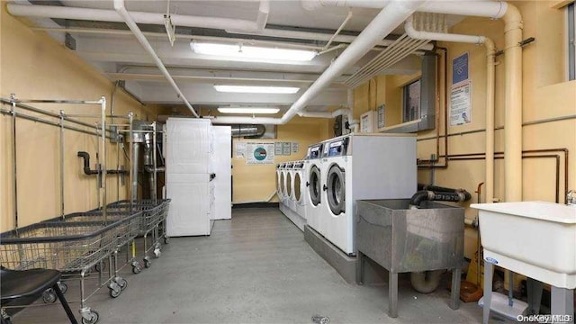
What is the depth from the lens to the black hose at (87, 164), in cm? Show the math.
Edges: (79, 151), (93, 174)
Real size across the line of sight: about 31.8 cm
Size in the image = sqrt((93 - 79)^2 + (174 - 151)^2) = 27 px
Focal length: about 260 px
Depth = focal length * real size / size in the image = 260 * 31.8 / 27 = 306.2 cm
